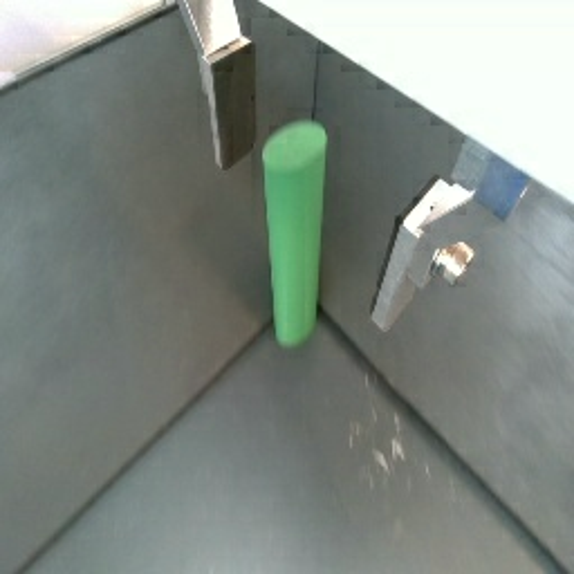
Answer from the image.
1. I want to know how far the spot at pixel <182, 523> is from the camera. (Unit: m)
0.258 meters
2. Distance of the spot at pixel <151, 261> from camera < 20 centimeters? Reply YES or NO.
NO
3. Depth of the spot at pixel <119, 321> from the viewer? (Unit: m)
0.265 meters
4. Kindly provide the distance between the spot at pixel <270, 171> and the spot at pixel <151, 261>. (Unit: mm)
121 millimeters
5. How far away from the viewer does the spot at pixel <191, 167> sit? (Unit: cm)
28.8 centimeters
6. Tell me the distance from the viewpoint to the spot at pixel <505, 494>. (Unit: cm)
24.6 centimeters
